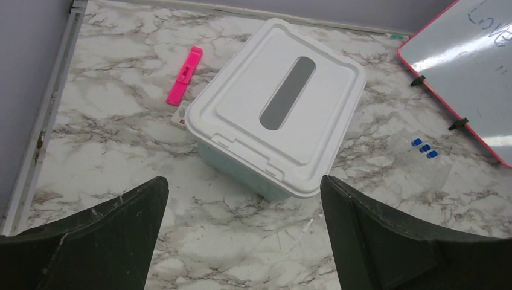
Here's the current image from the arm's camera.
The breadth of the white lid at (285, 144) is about 20.9 cm.
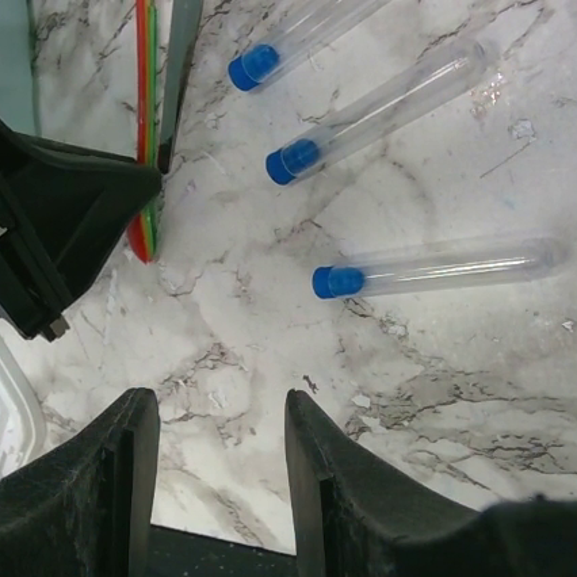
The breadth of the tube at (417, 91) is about 1.5 cm.
